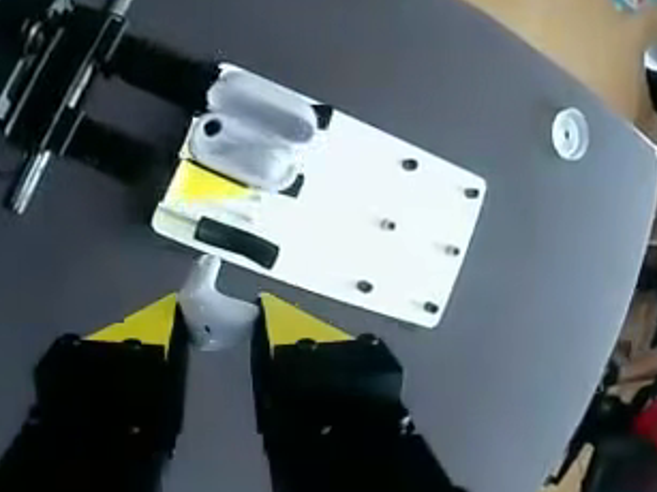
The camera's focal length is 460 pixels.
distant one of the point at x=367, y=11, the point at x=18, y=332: point at x=367, y=11
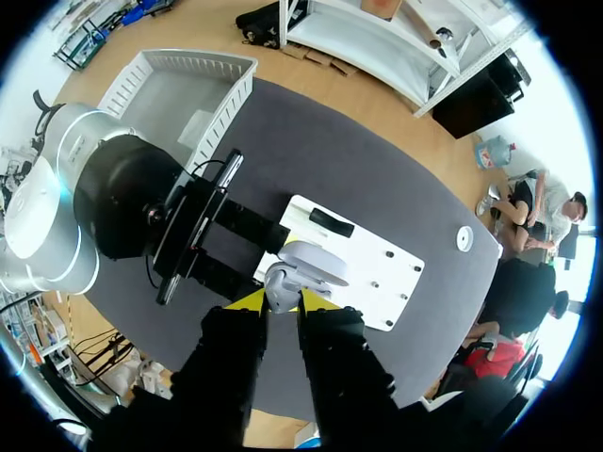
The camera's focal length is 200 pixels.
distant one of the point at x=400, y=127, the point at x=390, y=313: point at x=400, y=127
